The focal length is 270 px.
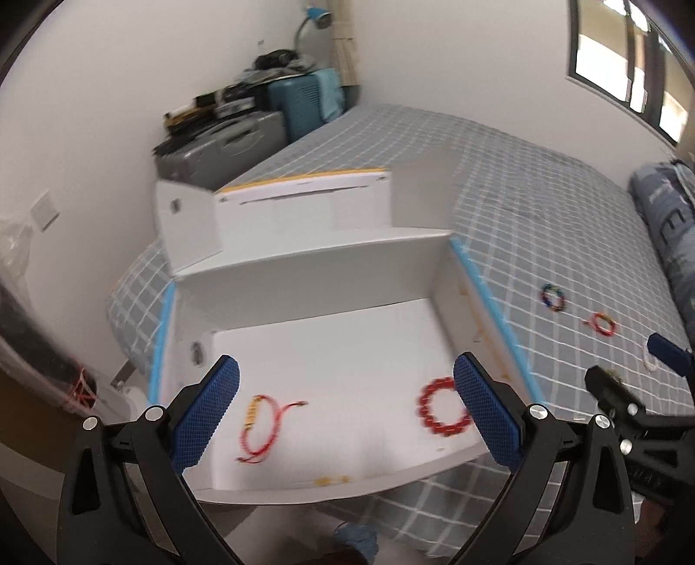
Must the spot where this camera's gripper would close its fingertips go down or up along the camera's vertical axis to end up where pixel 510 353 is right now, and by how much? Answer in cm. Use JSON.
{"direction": "down", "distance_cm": 2.7}

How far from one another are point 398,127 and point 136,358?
43.34 inches

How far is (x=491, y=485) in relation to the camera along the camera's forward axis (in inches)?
8.03

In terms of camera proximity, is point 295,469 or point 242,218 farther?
point 242,218

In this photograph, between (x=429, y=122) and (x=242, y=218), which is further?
(x=429, y=122)

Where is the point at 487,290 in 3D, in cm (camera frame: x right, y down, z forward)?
(14.4, 0.4, 24.7)

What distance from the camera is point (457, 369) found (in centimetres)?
10.7

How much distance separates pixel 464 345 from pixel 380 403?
123 millimetres

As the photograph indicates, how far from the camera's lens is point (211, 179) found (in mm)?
690

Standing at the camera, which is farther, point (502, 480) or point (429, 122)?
point (429, 122)

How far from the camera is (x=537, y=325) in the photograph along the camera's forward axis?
0.34 meters

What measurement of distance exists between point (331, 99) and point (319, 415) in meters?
1.18

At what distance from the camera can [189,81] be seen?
2.052 feet

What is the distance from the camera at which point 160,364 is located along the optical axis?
0.649ft

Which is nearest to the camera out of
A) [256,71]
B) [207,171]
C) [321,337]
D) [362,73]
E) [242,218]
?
[321,337]

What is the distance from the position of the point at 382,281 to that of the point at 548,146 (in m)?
1.14

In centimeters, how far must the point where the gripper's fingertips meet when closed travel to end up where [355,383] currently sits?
19.4

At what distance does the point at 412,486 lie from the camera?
220 millimetres

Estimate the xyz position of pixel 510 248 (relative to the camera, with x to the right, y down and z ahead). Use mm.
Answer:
(338, -76, 472)

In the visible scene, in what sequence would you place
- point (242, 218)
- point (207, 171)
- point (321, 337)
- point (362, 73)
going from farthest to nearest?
point (362, 73) → point (207, 171) → point (242, 218) → point (321, 337)

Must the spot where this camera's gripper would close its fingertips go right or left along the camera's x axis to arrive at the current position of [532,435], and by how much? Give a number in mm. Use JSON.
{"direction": "right", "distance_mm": 56}

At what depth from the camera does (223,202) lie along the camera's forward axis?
453 mm

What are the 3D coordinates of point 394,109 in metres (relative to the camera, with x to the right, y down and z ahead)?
(0.221, -0.795, 1.006)

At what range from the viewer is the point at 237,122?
2.425 ft

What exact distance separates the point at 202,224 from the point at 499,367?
0.45m

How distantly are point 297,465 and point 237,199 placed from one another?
44.5cm

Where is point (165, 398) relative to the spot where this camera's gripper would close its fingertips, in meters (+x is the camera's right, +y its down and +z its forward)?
(-0.166, 0.069, 0.058)
